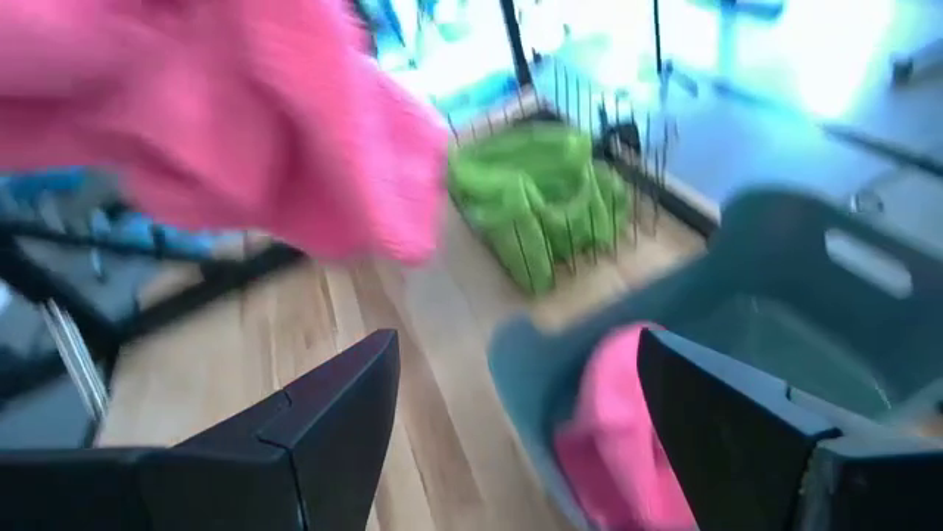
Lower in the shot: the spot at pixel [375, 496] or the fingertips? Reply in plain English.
In the shot, the spot at pixel [375, 496] appears lower than the fingertips.
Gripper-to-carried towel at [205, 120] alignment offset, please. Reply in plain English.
I'd say 9.3 cm to the left and 4.6 cm up.
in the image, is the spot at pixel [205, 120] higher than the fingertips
Yes.
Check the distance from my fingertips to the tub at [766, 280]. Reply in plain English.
About 38.7 cm.
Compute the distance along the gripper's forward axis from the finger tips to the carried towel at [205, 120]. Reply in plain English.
5.2 cm ahead.
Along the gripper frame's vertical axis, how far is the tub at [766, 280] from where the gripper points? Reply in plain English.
For the arm to point straight at the tub at [766, 280], its up/down shift in gripper coordinates is 10.3 cm down.
